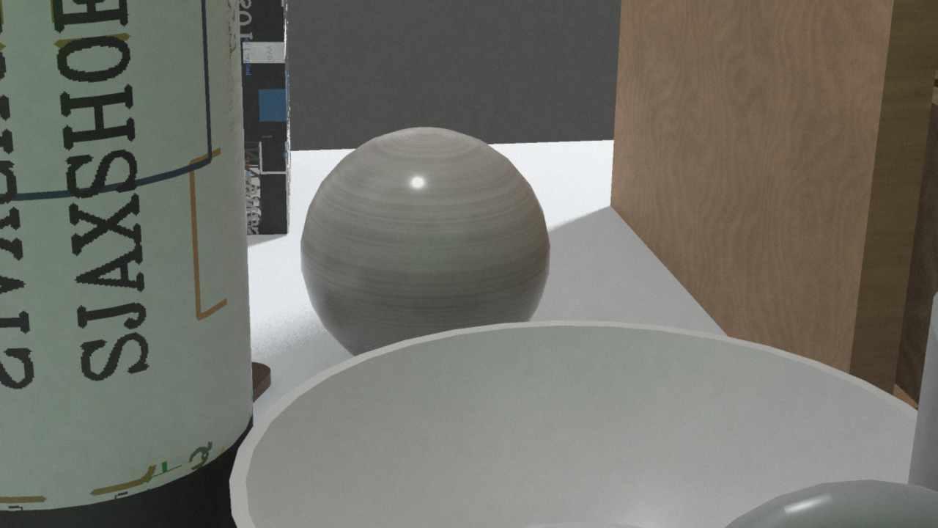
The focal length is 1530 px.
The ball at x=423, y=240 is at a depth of 0.38 metres.
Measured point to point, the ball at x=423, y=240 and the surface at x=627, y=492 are 0.08 metres apart.
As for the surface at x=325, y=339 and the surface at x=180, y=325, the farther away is the surface at x=325, y=339.
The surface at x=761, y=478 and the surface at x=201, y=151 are 0.15 metres apart.
